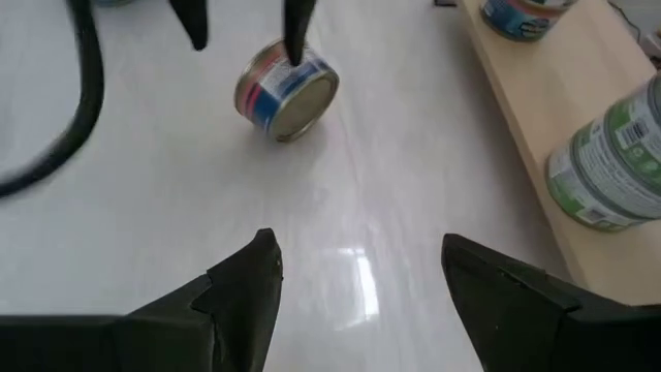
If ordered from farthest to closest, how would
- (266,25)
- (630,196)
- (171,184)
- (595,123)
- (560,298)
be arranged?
(266,25) > (171,184) > (595,123) > (630,196) > (560,298)

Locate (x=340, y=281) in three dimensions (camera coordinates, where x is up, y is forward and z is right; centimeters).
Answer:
(-7.7, 27.4, 0.1)

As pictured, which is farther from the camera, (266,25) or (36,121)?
(266,25)

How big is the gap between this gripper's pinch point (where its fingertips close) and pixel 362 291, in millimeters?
177

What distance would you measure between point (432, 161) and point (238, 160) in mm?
188

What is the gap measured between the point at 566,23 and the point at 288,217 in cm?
39.0

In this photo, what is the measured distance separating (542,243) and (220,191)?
11.80 inches

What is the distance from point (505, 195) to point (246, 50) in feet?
1.024

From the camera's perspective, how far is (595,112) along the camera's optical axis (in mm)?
330

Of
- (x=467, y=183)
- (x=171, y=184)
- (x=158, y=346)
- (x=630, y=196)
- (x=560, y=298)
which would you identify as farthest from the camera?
(x=467, y=183)

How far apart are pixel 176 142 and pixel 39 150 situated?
0.369ft

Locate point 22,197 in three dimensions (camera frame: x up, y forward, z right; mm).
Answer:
(-8, 269, -257)

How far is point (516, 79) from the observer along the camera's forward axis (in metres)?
0.334

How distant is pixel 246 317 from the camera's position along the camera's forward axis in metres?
0.072

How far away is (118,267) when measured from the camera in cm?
25.6

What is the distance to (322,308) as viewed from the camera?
26.4 centimetres

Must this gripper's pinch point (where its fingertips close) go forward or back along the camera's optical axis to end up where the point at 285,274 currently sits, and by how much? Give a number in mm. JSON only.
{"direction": "forward", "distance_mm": 161}

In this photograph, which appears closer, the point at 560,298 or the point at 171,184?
the point at 560,298

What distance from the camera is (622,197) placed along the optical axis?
22.9 centimetres

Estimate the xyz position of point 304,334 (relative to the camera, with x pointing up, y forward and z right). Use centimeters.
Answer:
(-11.1, 25.4, -2.6)

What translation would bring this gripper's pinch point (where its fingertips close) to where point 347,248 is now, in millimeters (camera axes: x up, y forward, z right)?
(-33, 177, -3)

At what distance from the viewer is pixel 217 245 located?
0.273 m

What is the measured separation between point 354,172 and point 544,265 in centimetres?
19.3

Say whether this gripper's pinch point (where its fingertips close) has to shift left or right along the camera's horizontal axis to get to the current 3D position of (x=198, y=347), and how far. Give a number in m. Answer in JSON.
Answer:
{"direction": "left", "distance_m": 0.032}

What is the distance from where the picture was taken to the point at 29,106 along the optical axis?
0.304 m

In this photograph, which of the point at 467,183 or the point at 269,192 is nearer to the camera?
the point at 269,192

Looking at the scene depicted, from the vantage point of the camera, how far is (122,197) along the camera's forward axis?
279mm
